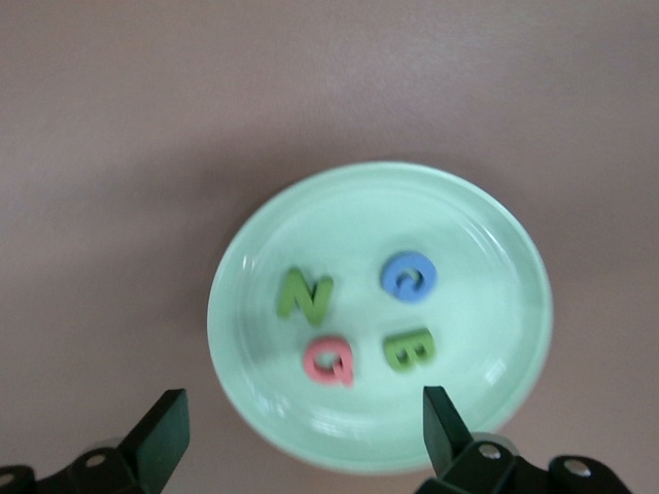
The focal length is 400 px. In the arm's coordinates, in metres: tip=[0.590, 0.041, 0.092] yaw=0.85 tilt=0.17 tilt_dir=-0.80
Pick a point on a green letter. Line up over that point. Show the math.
Green letter: at (312, 303)
Where the gripper would land: (314, 307)
Offset right in the image ≈ -0.001 m
Offset up in the image ≈ 0.003 m
Image right, in the arm's axes = (cos(yaw), sin(yaw)) = (cos(0.85), sin(0.85)) = (0.660, 0.751)
Image up, in the arm's axes = (-sin(yaw), cos(yaw)) = (-0.751, 0.660)
Move = offset right × image right + offset up × image up = -0.001 × (0.660, 0.751) + 0.003 × (-0.751, 0.660) = (-0.003, 0.001) m
Goal = tip + move = (0.590, 0.041) + (-0.003, 0.001) = (0.587, 0.042) m
Distance to move = √((-0.003)² + 0.001²) = 0.003 m
Already lined up (within 0.02 m)? 0.003 < 0.02, so yes
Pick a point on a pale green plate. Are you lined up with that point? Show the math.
Pale green plate: at (335, 225)
Where the gripper would land: (314, 307)
Offset right in the image ≈ 0.013 m
Offset up in the image ≈ 0.050 m
Image right, in the arm's axes = (cos(yaw), sin(yaw)) = (cos(0.85), sin(0.85)) = (0.660, 0.751)
Image up, in the arm's axes = (-sin(yaw), cos(yaw)) = (-0.751, 0.660)
Move = offset right × image right + offset up × image up = 0.013 × (0.660, 0.751) + 0.050 × (-0.751, 0.660) = (-0.029, 0.043) m
Goal = tip + move = (0.590, 0.041) + (-0.029, 0.043) = (0.561, 0.084) m
Distance to move = √((-0.029)² + 0.043²) = 0.052 m
Lined up (within 0.02 m)? 0.052 ≥ 0.02, so no
